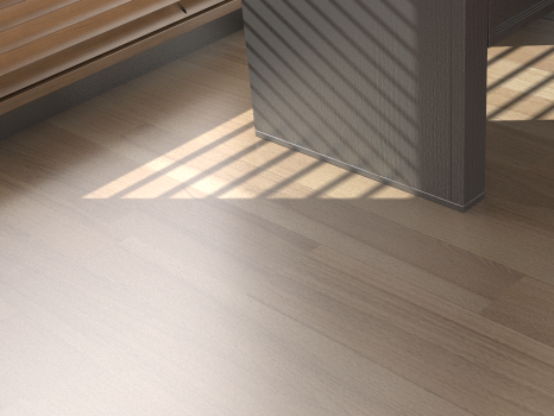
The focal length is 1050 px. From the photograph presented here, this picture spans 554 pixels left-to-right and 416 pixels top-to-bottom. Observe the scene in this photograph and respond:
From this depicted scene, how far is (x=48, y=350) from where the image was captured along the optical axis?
4.13 ft

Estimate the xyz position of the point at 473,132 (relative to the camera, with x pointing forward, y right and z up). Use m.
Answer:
(1.40, 0.26, 0.10)

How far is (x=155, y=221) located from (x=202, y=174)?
0.14 m

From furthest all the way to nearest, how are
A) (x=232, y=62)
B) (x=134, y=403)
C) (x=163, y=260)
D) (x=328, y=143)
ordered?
(x=232, y=62)
(x=328, y=143)
(x=163, y=260)
(x=134, y=403)

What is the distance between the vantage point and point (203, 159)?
1642 millimetres

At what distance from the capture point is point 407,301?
50.7 inches

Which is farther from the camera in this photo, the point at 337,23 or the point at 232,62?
the point at 232,62

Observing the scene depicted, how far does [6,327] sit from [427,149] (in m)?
0.60

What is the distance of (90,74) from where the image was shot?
1.80 m

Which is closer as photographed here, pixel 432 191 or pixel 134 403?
pixel 134 403

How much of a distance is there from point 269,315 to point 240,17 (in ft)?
3.13

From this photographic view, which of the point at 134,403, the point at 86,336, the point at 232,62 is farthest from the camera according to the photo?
the point at 232,62

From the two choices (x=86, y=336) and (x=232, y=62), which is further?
(x=232, y=62)

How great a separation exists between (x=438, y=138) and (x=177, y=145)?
0.46 meters

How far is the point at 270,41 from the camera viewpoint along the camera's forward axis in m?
1.57

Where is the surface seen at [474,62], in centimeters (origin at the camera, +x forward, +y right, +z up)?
(135, 25, 18)

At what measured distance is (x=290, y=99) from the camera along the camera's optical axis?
5.24ft

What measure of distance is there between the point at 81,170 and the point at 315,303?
53cm

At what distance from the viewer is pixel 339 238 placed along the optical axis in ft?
4.66

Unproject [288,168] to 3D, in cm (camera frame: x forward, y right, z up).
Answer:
(160, 2, 6)

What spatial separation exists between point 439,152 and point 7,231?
2.04 ft

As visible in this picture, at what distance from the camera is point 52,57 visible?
1765 millimetres

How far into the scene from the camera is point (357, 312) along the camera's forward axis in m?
1.28
